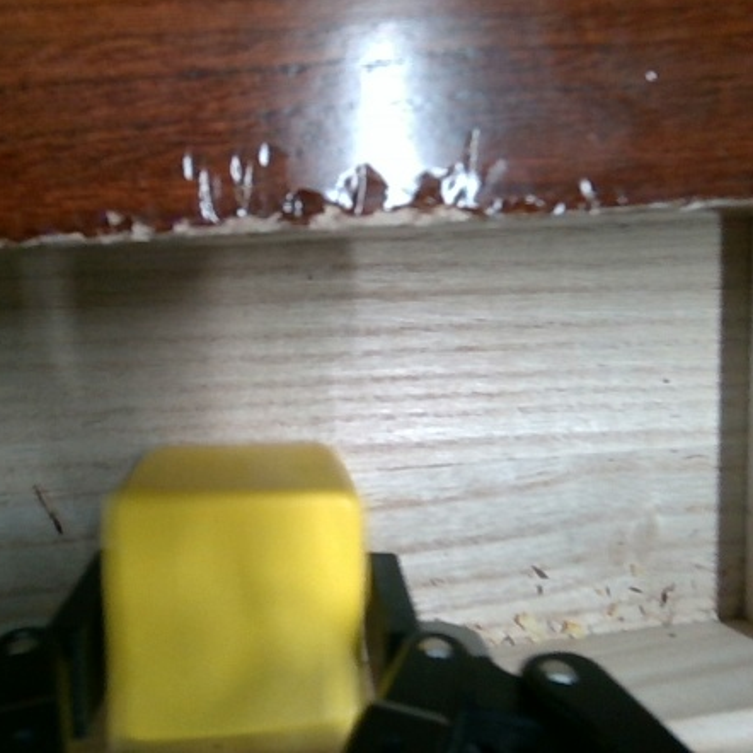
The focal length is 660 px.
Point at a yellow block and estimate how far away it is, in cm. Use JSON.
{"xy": [235, 549], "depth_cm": 12.5}
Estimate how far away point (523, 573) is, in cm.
18.9
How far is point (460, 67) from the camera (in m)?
0.089
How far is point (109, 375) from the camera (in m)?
0.172
